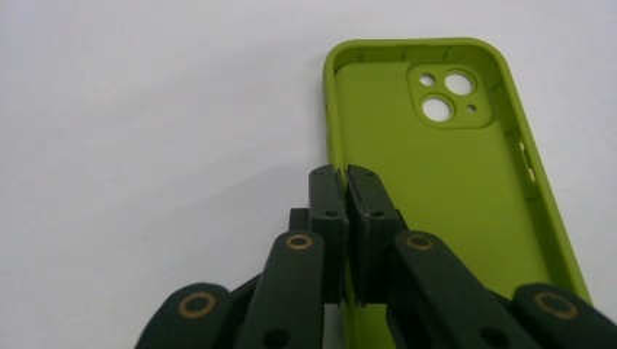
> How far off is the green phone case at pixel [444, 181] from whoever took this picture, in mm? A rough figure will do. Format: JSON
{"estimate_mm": 105}
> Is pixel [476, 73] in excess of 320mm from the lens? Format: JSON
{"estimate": false}
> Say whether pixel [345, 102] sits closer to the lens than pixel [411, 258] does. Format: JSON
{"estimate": false}
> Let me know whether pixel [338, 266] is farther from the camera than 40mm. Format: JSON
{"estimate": true}
